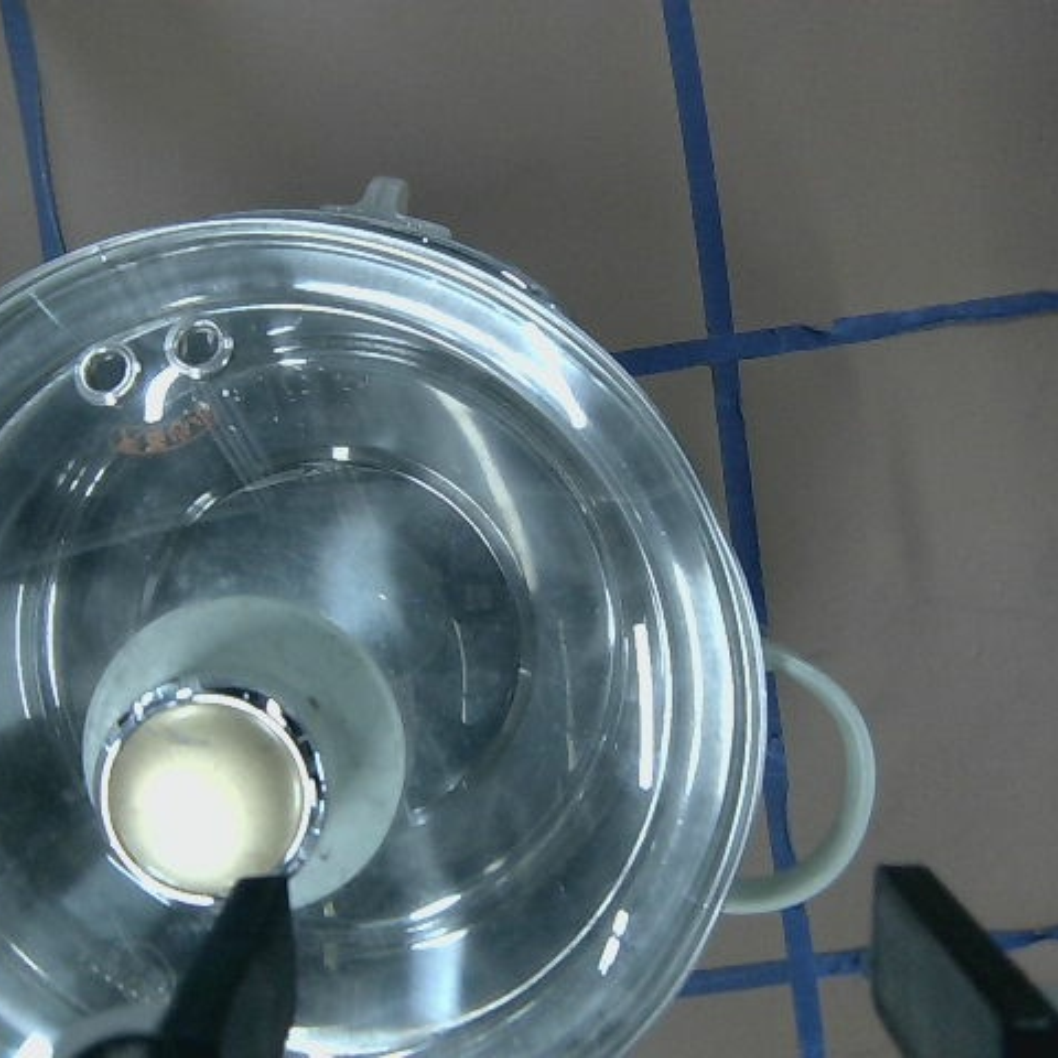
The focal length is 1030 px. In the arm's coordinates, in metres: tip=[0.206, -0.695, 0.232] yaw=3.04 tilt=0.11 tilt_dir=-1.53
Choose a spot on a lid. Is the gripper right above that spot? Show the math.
Lid: at (272, 494)
Going straight down, the gripper lands at: (548, 705)
Offset right in the image ≈ -0.090 m
Offset up in the image ≈ 0.072 m
Image right, in the arm's axes = (cos(yaw), sin(yaw)) = (cos(3.04), sin(3.04)) = (-0.995, 0.101)
Image up, in the arm's axes = (-sin(yaw), cos(yaw)) = (-0.101, -0.995)
Move = offset right · image right + offset up · image up = -0.090 · (-0.995, 0.101) + 0.072 · (-0.101, -0.995) = (0.082, -0.081) m
Target = tip + move = (0.206, -0.695) + (0.082, -0.081) = (0.288, -0.776) m
Length of the move = √(0.082² + (-0.081)²) = 0.115 m
Lined up (within 0.02 m)? 0.115 ≥ 0.02, so no
